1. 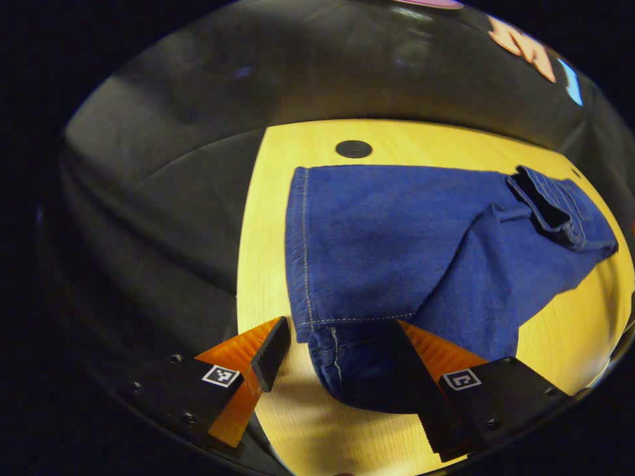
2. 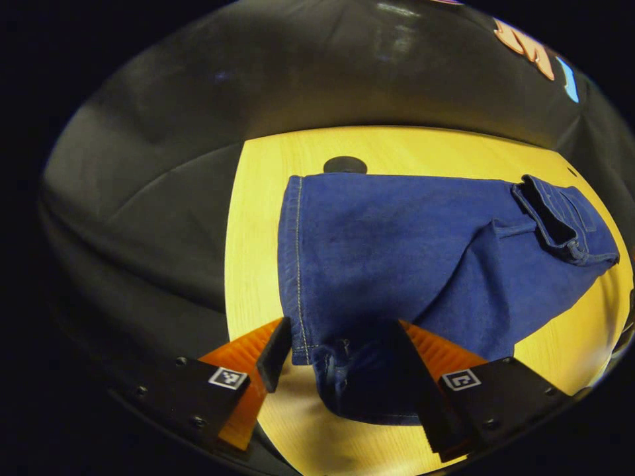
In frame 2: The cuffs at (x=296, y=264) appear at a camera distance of 0.177 metres.
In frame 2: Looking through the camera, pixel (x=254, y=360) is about 0.080 metres away.
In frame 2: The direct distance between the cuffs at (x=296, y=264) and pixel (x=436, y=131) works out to 0.355 metres.
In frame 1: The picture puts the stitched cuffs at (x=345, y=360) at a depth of 0.124 metres.
